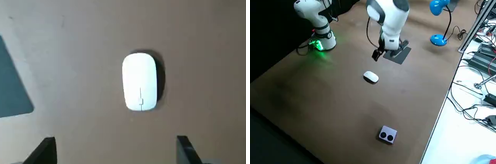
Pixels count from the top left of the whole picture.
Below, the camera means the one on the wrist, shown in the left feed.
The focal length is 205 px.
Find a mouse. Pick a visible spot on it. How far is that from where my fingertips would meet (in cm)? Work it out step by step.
Where the fingertips would meet: pixel (117, 138), depth ≈ 15.6 cm
Mouse: pixel (140, 81), depth ≈ 36.1 cm
Forward = object depth - fingertip depth = 36.1 - 15.6 = 20.5 cm
Right of the fingertips ≈ 2.8 cm
Down from the fingertips ≈ -2.9 cm
Straight-line distance = √(forward² + right² + down²) = √(20.5² + 2.8² + (-2.9)²) = 20.9 cm
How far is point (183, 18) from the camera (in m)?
0.337
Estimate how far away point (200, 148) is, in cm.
43.7
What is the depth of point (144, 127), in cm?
42.0
